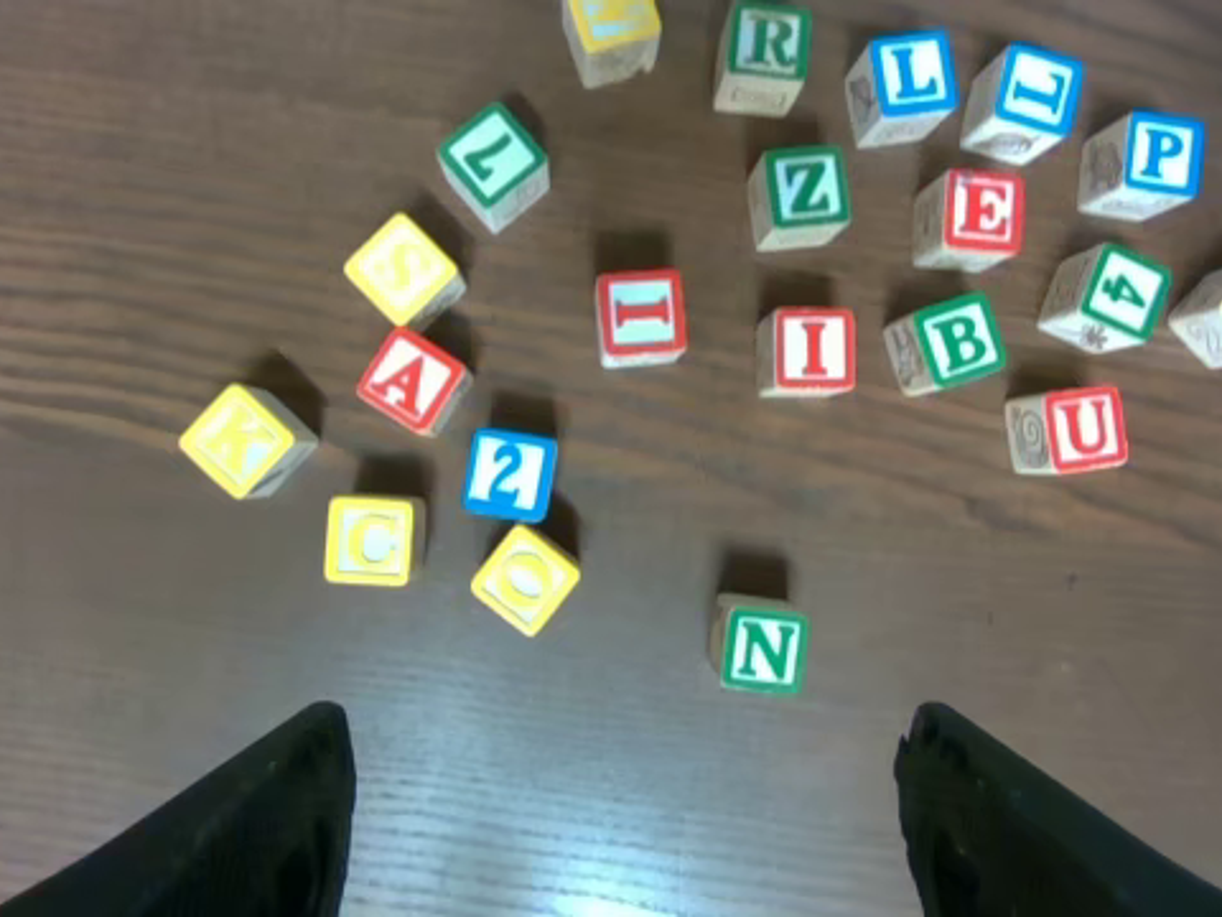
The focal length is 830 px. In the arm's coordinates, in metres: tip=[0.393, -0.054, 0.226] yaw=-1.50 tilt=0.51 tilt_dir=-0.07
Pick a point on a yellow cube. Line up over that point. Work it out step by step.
Yellow cube: pixel (525, 582)
Going straight down, the gripper lands at: (570, 579)
Gap right in the picture: about -0.016 m
Gap up in the picture: about -0.001 m
Picture right, in the arm's axes = (cos(yaw), sin(yaw)) = (cos(-1.50), sin(-1.50)) = (0.071, -0.997)
Picture up, in the arm's axes = (-sin(yaw), cos(yaw)) = (0.997, 0.071)
Move = gap right * picture right + gap up * picture up = -0.016 * (0.071, -0.997) + (-0.001) * (0.997, 0.071) = (-0.002, 0.016) m
New position = tip + move = (0.393, -0.054) + (-0.002, 0.016) = (0.391, -0.038) m
Length of the move = sqrt((-0.002)^2 + 0.016^2) = 0.016 m
Lined up to begin with (within 0.02 m)? 0.016 < 0.02, so yes
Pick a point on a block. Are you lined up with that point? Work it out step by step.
Block: pixel (248, 441)
Going straight down, the gripper lands at: (570, 579)
Gap right in the picture: about -0.115 m
Gap up in the picture: about 0.048 m
Picture right, in the arm's axes = (cos(yaw), sin(yaw)) = (cos(-1.50), sin(-1.50)) = (0.071, -0.997)
Picture up, in the arm's axes = (-sin(yaw), cos(yaw)) = (0.997, 0.071)
Move = gap right * picture right + gap up * picture up = -0.115 * (0.071, -0.997) + 0.048 * (0.997, 0.071) = (0.040, 0.118) m
New position = tip + move = (0.393, -0.054) + (0.040, 0.118) = (0.433, 0.064) m
Length of the move = sqrt(0.040^2 + 0.118^2) = 0.125 m
Lined up (within 0.02 m)? 0.125 >= 0.02, so no
